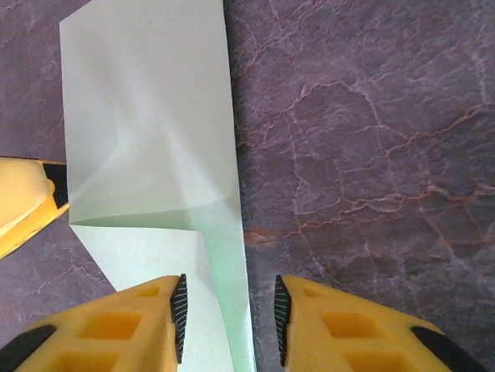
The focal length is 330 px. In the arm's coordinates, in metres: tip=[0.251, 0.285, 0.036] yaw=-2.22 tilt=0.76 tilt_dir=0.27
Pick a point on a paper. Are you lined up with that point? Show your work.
Paper: pixel (148, 121)
Spot straight below the gripper: (268, 272)
Error right in the image ~ -0.052 m
Error up in the image ~ 0.054 m
Image right, in the arm's axes = (cos(yaw), sin(yaw)) = (cos(-2.22), sin(-2.22)) = (-0.605, -0.797)
Image up, in the arm's axes = (-sin(yaw), cos(yaw)) = (0.797, -0.605)
Move = error right * image right + error up * image up = -0.052 * (-0.605, -0.797) + 0.054 * (0.797, -0.605) = (0.074, 0.009) m
Goal = tip + move = (0.251, 0.285) + (0.074, 0.009) = (0.325, 0.294) m
Distance to move = sqrt(0.074**2 + 0.009**2) = 0.075 m
Lined up (within 0.02 m)? 0.075 >= 0.02, so no
